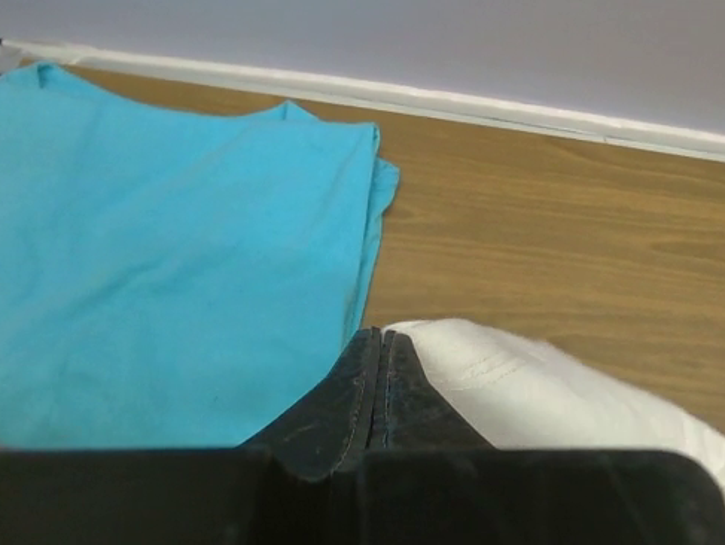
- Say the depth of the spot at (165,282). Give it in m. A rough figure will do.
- Approximately 0.32 metres
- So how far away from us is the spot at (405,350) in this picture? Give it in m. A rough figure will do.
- Approximately 0.13 metres
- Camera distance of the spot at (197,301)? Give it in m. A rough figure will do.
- Approximately 0.32 metres
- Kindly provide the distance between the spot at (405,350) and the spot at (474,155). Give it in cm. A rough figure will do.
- Approximately 27 centimetres
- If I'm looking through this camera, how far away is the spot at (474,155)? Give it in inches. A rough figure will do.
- Approximately 14 inches
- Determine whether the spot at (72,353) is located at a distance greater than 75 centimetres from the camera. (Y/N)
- N
